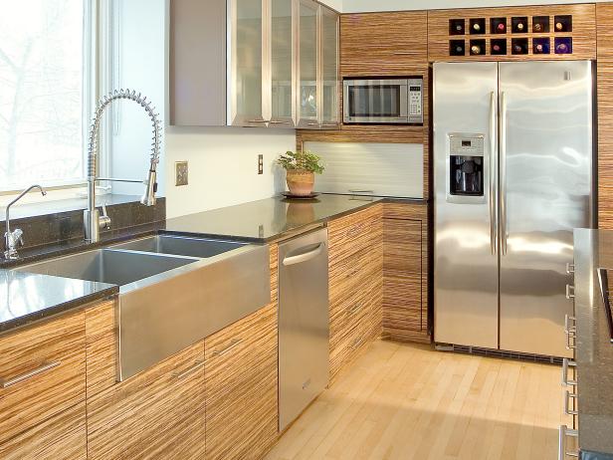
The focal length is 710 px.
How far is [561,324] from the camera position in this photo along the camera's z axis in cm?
402

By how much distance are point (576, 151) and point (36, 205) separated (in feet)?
9.20

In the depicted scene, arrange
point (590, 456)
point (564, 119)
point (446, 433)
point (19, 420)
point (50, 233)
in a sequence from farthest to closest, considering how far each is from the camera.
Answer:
point (564, 119), point (446, 433), point (50, 233), point (19, 420), point (590, 456)

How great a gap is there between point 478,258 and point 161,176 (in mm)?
1962

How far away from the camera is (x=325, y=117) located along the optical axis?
13.8 ft

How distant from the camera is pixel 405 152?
14.3 feet

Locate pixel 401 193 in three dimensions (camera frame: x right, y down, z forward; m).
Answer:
(0.59, -0.23, 4.38)

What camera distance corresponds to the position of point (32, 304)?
63.4 inches

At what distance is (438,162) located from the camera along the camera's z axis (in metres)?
4.13

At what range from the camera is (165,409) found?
6.81 ft

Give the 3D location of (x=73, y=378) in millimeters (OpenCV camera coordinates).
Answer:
(-556, 355, 1684)

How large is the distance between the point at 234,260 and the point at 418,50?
2.34m

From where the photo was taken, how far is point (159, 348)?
201 cm

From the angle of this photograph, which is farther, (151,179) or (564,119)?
(564,119)

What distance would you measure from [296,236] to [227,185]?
0.83 m

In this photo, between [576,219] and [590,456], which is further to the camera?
[576,219]

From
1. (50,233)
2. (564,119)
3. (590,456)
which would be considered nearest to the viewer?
(590,456)

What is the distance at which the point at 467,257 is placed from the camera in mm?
4137

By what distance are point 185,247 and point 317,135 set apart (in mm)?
1951

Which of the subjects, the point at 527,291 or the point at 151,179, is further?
the point at 527,291

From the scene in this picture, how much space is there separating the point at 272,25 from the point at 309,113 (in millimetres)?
680

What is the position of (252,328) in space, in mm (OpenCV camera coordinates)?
(-199, 359, 2590)

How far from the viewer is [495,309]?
13.5 feet
